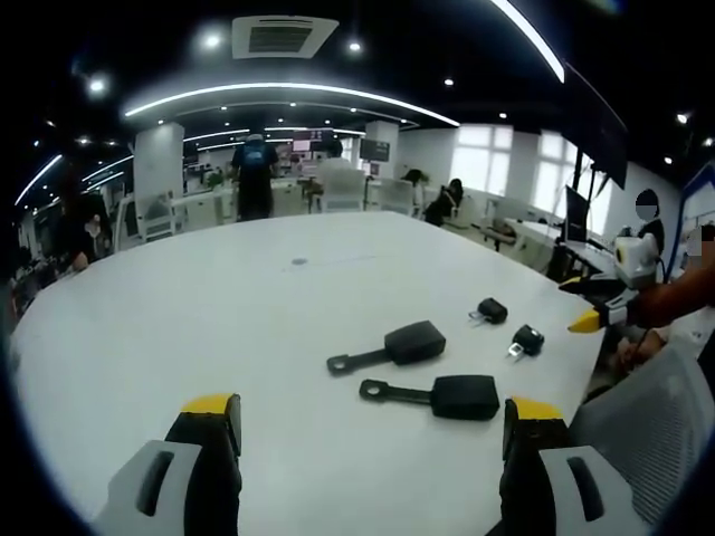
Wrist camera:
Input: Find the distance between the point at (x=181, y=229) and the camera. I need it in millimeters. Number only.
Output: 2319
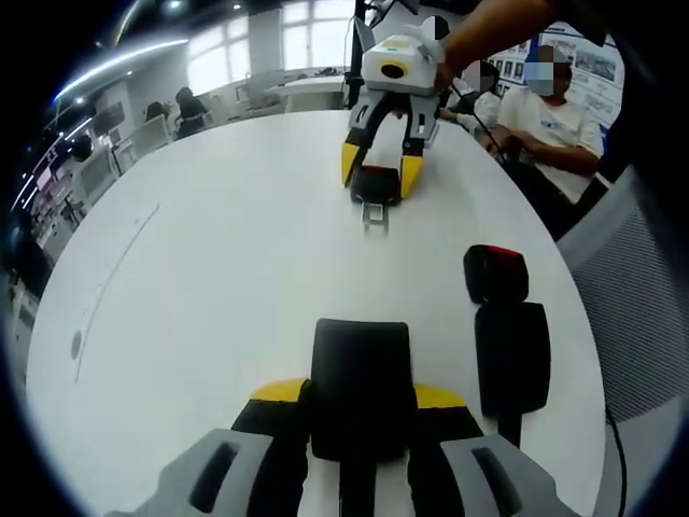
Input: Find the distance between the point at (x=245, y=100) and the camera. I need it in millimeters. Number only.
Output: 2522
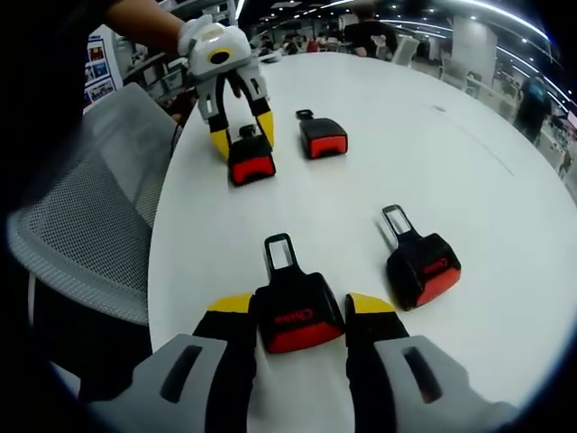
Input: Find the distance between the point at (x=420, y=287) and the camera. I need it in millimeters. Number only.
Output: 98
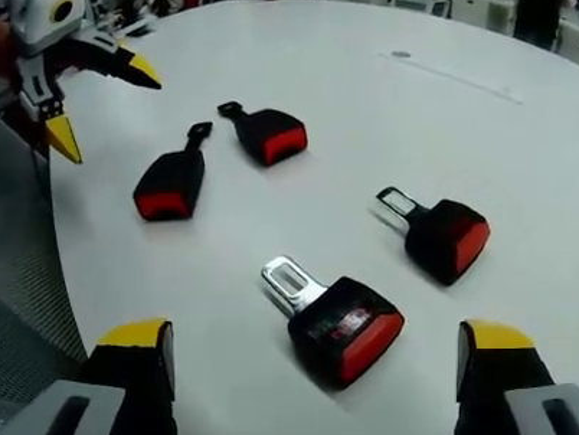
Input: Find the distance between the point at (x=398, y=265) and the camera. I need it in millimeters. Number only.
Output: 199
